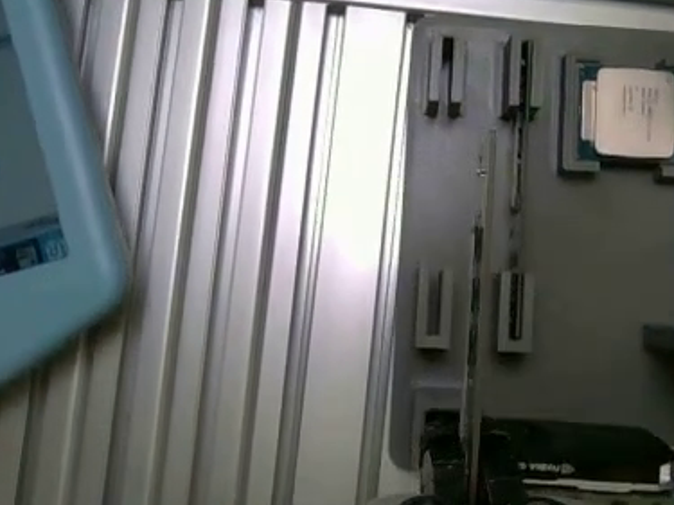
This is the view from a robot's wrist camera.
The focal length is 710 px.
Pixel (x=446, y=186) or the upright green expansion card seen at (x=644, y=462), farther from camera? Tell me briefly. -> The more distant is pixel (x=446, y=186).
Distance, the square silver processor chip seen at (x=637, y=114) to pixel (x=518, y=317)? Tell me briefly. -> Just about 110 millimetres.
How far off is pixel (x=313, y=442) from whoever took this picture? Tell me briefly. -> Roughly 336 millimetres.
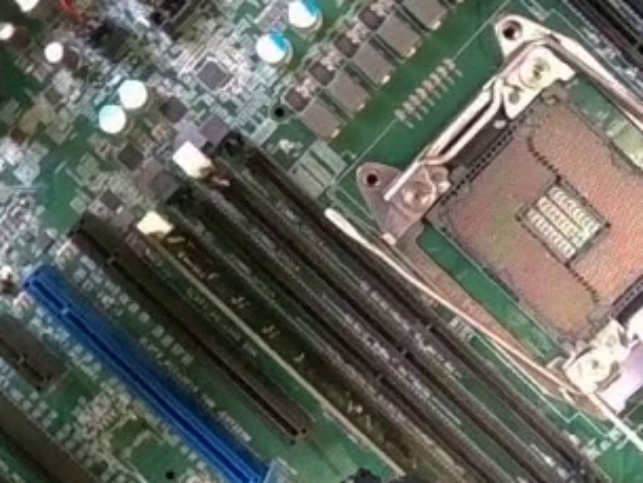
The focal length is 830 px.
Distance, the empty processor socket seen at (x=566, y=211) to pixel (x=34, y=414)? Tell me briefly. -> Just about 169 millimetres.
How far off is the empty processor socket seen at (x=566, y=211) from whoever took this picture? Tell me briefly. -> Roughly 235 millimetres.
